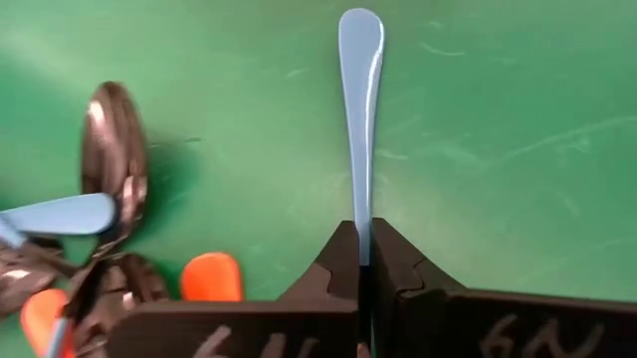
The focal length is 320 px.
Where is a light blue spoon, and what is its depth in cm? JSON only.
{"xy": [81, 214], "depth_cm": 13.0}
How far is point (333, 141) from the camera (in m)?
0.136
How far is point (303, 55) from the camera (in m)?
0.155
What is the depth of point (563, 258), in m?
0.106
